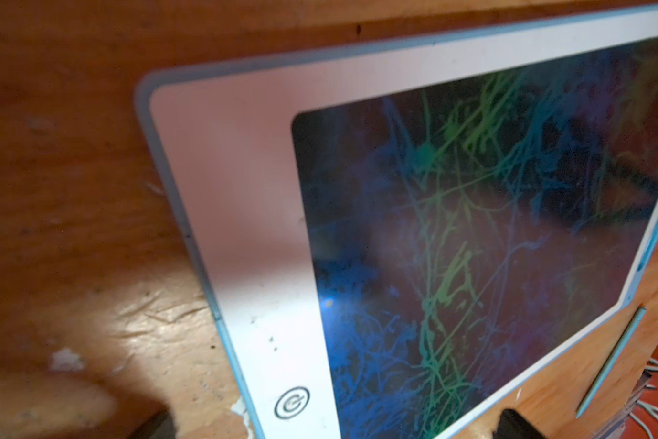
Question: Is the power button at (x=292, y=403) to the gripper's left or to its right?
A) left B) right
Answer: A

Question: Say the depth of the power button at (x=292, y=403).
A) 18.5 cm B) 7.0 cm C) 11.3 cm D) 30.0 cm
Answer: C

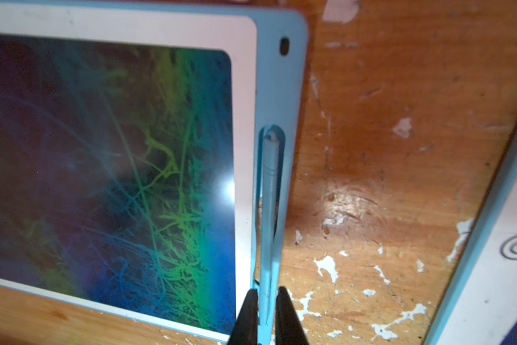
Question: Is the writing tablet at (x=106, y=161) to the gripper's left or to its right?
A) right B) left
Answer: B

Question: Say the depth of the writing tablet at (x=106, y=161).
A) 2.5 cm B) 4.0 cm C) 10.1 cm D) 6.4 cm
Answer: C

